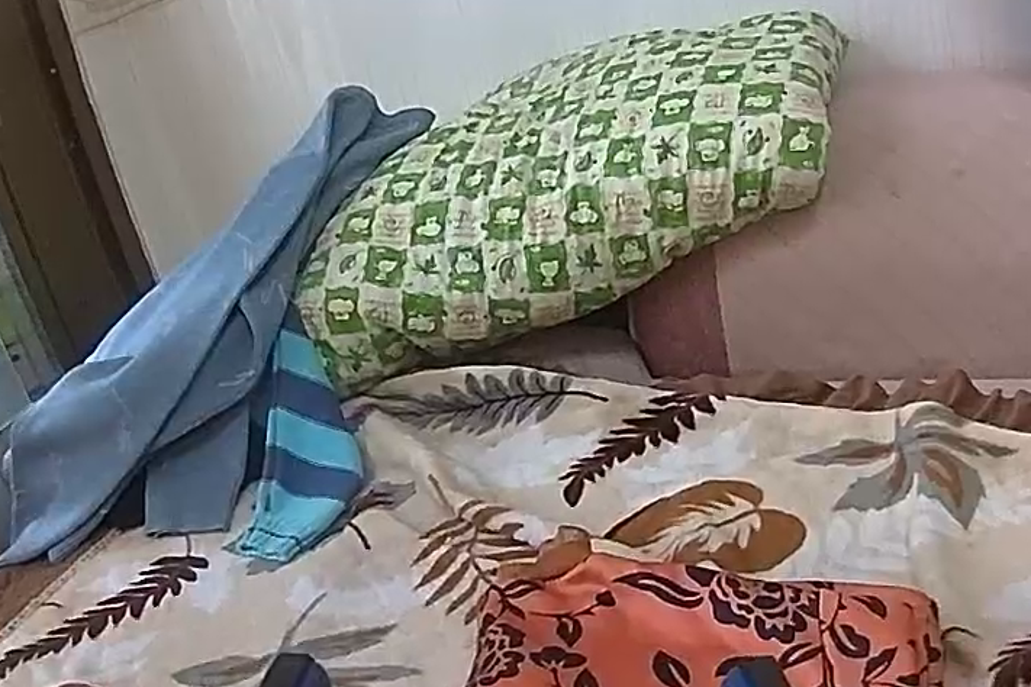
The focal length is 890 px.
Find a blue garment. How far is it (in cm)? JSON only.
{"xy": [311, 467], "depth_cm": 75.9}
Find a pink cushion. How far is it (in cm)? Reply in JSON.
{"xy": [972, 232], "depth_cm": 69.8}
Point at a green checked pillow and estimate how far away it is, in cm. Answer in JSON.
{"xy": [609, 160], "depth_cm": 74.3}
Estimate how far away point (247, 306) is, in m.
0.767
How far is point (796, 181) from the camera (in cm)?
69.7
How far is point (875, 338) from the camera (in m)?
0.756
